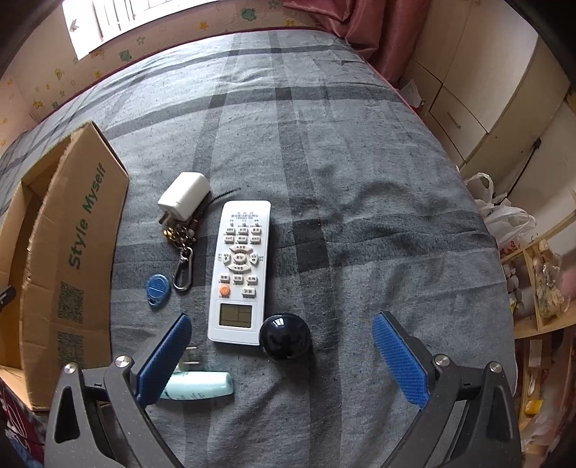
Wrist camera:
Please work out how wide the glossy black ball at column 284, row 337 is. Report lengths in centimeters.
Approximately 3.7 cm.

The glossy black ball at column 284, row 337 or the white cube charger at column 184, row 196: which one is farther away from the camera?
The white cube charger.

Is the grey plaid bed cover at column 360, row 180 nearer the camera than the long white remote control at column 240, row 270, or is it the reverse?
The long white remote control.

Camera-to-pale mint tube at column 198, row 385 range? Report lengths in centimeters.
Approximately 14.1 cm.

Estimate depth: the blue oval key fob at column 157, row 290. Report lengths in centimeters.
Approximately 18.8 cm.

